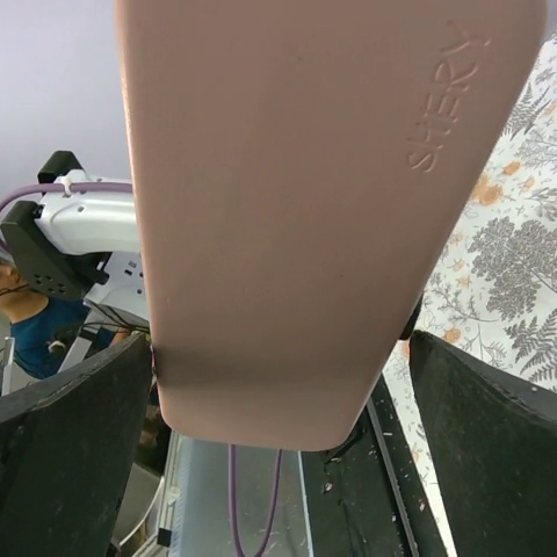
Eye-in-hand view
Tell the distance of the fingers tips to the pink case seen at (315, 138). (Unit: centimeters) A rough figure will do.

It measures 8 cm.

